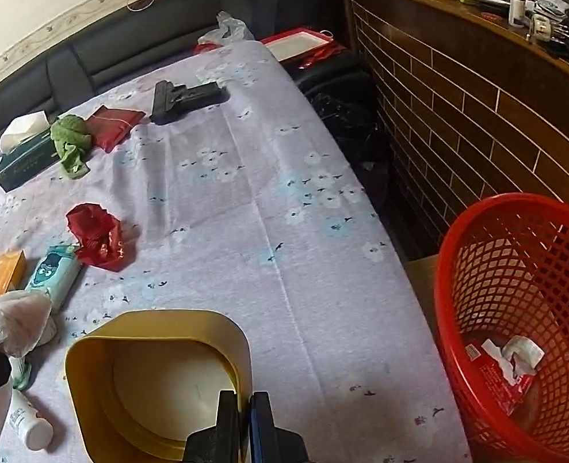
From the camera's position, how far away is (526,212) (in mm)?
240

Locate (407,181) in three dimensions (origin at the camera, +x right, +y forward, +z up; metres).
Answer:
(0.365, 1.011, 0.162)

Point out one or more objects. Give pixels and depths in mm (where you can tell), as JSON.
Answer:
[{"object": "gold square tin", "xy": [157, 378], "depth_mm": 123}, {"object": "red mesh basket", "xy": [548, 326]}]

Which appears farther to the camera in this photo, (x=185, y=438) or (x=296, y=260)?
(x=296, y=260)

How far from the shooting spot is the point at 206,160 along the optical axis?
0.40 metres

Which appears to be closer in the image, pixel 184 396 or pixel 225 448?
pixel 225 448

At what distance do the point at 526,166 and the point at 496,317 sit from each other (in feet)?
1.13

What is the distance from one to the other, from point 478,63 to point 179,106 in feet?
1.68

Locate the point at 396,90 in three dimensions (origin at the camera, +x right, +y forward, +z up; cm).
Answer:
(30.9, 88.7, 39.6)

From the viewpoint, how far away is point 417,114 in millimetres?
816

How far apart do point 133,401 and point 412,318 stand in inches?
7.30

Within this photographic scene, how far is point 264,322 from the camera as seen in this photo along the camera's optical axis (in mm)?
243

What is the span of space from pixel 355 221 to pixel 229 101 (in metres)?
0.30

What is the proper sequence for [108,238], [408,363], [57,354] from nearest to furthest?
1. [408,363]
2. [57,354]
3. [108,238]

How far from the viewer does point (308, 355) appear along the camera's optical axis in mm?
221

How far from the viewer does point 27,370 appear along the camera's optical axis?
9.36 inches

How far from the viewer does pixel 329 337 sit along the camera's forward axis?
0.23 metres

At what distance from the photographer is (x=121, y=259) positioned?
307 millimetres
